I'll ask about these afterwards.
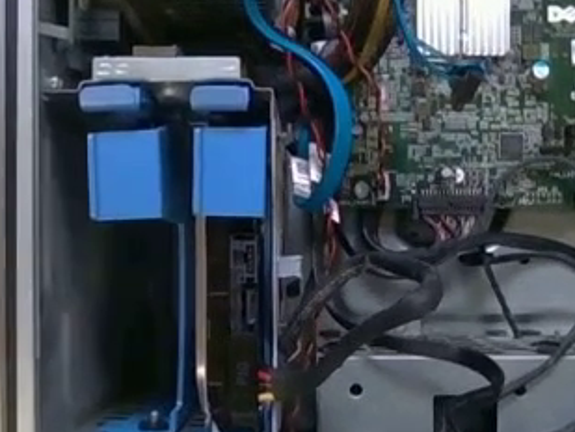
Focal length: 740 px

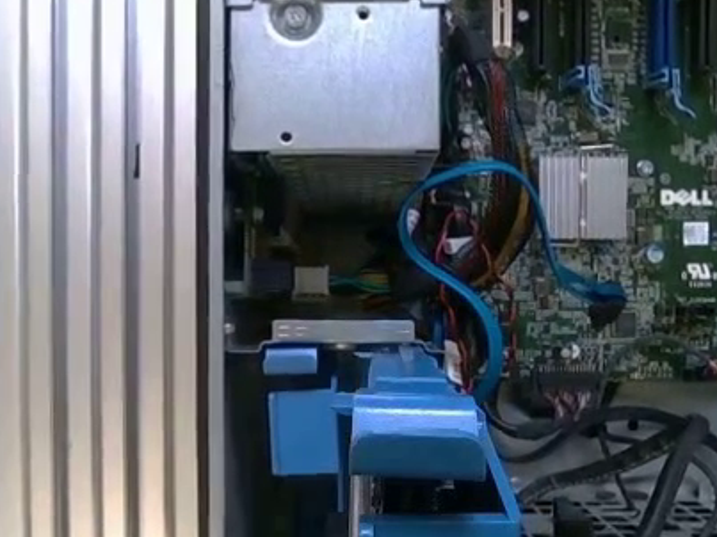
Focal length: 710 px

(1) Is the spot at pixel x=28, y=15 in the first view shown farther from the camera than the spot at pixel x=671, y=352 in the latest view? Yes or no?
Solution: no
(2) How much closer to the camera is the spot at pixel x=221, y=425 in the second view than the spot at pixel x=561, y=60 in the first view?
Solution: 15.2 cm
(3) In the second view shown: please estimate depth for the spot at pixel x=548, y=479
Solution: 34.8 cm
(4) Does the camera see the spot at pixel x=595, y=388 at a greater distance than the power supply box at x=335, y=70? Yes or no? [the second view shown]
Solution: yes
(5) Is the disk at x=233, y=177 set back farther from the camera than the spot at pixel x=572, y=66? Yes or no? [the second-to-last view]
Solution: no
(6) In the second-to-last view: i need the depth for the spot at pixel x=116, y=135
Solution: 21.9 cm
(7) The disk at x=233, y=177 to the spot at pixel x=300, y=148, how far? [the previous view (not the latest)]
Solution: 7.9 cm
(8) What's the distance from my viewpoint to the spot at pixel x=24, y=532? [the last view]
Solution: 35.2 cm
